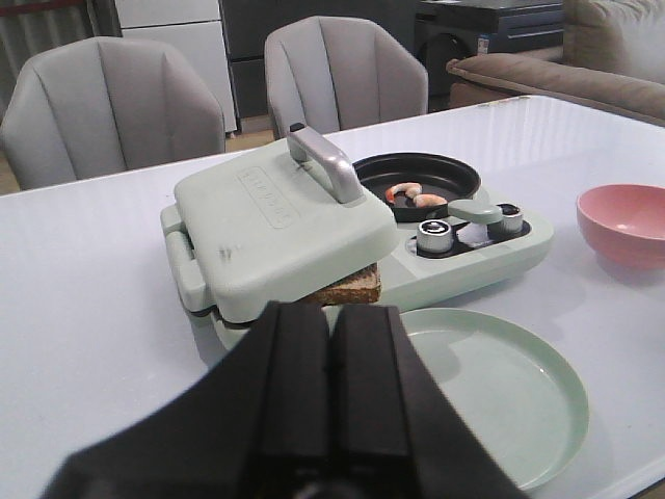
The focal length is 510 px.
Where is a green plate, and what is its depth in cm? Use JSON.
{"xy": [515, 392], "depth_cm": 40.2}
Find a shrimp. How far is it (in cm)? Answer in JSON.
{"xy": [411, 189], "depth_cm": 60.1}
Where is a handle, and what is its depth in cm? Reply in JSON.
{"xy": [306, 142], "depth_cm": 48.6}
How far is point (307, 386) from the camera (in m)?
0.086
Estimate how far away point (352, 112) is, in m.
1.492
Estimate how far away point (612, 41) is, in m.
1.765
